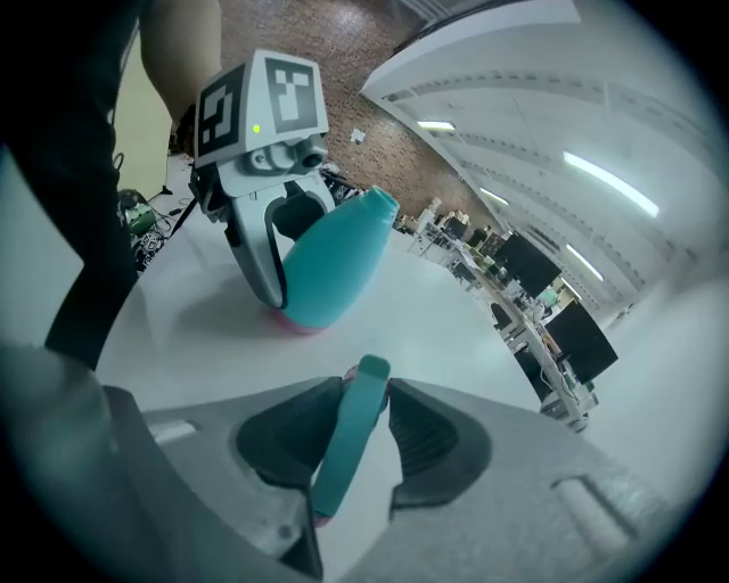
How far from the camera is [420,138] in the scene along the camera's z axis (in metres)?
3.418

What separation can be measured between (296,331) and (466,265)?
1663mm

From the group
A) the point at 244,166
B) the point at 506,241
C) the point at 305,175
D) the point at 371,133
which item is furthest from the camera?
the point at 371,133

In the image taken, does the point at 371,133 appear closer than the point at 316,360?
No

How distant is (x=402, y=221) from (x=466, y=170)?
9.060 ft

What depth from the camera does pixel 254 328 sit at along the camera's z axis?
0.494 feet

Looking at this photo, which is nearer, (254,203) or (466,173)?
(254,203)

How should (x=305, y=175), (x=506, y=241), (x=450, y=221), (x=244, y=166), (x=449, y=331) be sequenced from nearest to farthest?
(x=244, y=166) → (x=305, y=175) → (x=449, y=331) → (x=506, y=241) → (x=450, y=221)

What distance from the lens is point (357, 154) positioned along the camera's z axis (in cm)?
342.8

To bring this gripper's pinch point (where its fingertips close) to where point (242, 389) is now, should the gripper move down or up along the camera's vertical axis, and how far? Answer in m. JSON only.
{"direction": "down", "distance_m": 0.024}

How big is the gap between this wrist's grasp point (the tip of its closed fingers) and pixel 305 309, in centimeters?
6.9

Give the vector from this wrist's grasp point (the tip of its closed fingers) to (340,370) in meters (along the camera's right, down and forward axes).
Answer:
(-0.019, 0.025, 0.056)

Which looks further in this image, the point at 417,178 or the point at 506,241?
the point at 417,178

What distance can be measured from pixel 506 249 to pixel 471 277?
1383 mm

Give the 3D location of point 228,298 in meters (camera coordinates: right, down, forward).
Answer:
(-0.147, 0.006, 0.155)

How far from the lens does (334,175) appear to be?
164.8cm

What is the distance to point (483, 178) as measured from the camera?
150.08 inches

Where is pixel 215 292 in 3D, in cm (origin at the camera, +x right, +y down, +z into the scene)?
(-16.3, -0.1, 15.2)

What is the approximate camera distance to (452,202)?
5.033 meters

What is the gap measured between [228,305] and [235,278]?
0.142ft

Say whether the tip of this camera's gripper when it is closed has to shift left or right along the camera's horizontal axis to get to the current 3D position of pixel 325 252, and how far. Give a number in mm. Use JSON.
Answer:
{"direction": "left", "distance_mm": 23}

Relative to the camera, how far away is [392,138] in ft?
10.878

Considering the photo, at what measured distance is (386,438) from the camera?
0.422ft

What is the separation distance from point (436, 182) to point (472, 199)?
5.933 ft

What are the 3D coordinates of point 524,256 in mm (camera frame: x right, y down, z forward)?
(1451, -331, 1230)

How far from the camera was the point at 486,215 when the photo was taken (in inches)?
230.63

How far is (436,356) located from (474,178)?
6.245 metres
